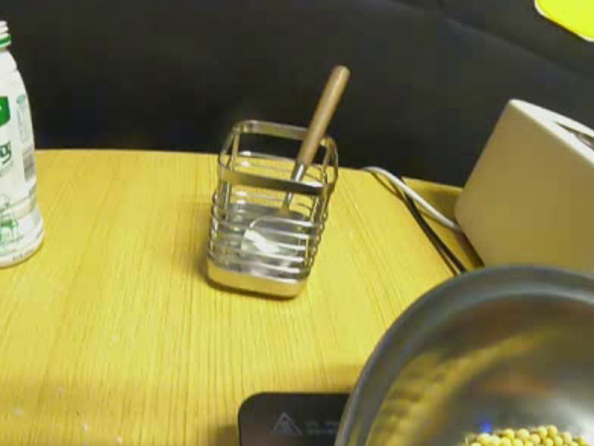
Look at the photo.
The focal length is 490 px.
Is pixel [61, 329] set back farther from the camera than pixel [582, 90]?
(1) Yes
(2) No

2

camera-to-pixel [537, 100] minus camera-to-pixel [12, 202]?
(1) 79.2 cm
(2) 17.6 cm
(3) 37.3 cm

3

What's the camera depth reading for pixel [25, 260]?
(1) 21.5 cm
(2) 33.3 cm

2

At what distance from the camera does pixel [297, 288] appear?
(1) 51.5 cm
(2) 34.0 cm
(3) 78.1 cm

2

Work out how far pixel [231, 316] is from the camera's viewpoint.
(1) 15.9 cm
(2) 65.2 cm
(3) 32.1 cm

3

How far is it from pixel [61, 329] over to pixel [231, 316]?
(1) 20.0 cm
(2) 34.5 cm
(3) 11.6 cm

3

